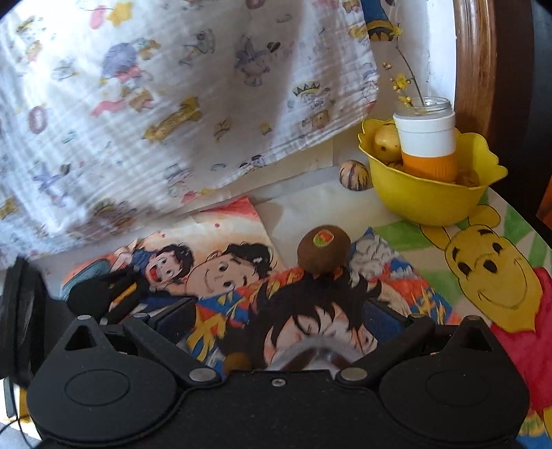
### Based on the image, is the brown round fruit at x=323, y=250 more than 30 mm across?
Yes

### In the frame, is the brown round fruit at x=323, y=250 to the right or to the left of the yellow bowl at x=424, y=201?
Left

